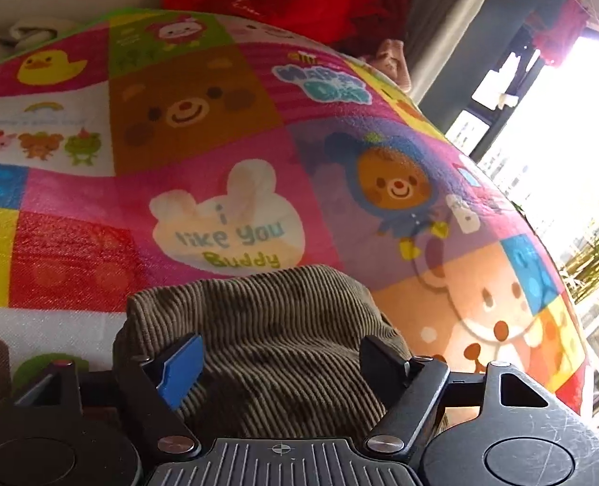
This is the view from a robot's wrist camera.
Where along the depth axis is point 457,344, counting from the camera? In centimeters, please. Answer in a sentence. Seen from the camera, point 457,344 lies at a depth of 31.8cm.
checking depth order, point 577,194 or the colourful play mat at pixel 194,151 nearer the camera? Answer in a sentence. Between the colourful play mat at pixel 194,151 and point 577,194, the nearer to the camera turns out to be the colourful play mat at pixel 194,151.
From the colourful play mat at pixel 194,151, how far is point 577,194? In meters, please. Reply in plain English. Straight-line distance, the colourful play mat at pixel 194,151 to point 577,194: 2.361m.
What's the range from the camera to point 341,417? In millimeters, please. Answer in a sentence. The camera is separated from point 341,417 by 126mm.
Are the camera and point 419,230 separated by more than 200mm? yes
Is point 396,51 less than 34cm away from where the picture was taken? no
